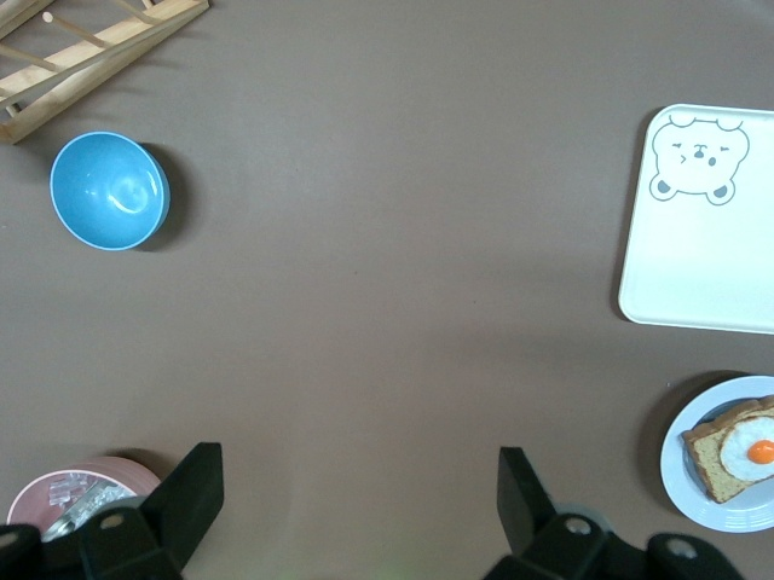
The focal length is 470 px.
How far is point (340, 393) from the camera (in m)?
0.632
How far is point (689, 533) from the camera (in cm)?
65.7
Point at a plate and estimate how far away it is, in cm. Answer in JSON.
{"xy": [699, 256], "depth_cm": 58.4}
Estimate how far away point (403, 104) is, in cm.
56.4
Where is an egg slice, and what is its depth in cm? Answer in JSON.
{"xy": [747, 444], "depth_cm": 57.9}
